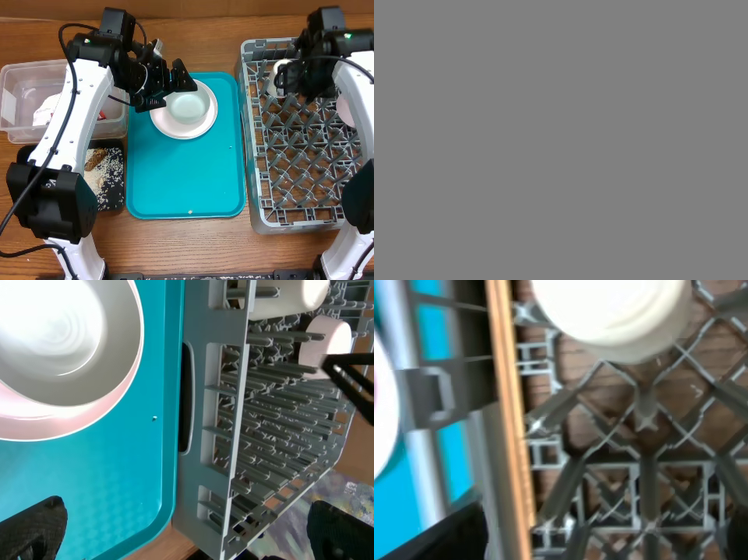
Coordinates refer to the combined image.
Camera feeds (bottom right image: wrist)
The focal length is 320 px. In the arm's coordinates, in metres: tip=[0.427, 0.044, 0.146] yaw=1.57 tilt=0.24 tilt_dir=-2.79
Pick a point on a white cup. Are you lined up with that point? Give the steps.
White cup: pixel (609, 287)
Going straight down, the gripper lands at: (623, 414)
Error right in the picture ≈ -0.002 m
Error up in the picture ≈ 0.072 m
Picture right, in the arm's axes = (cos(yaw), sin(yaw)) = (cos(1.57), sin(1.57)) = (0.001, 1.000)
Picture up, in the arm's axes = (-sin(yaw), cos(yaw)) = (-1.000, 0.001)
Move = error right · picture right + error up · picture up = -0.002 · (0.001, 1.000) + 0.072 · (-1.000, 0.001) = (-0.072, -0.002) m
New position = tip + move = (0.427, 0.044) + (-0.072, -0.002) = (0.355, 0.042) m
Length of the move = √((-0.072)² + (-0.002)²) = 0.072 m
Lined up (within 0.02 m)? 0.072 ≥ 0.02, so no
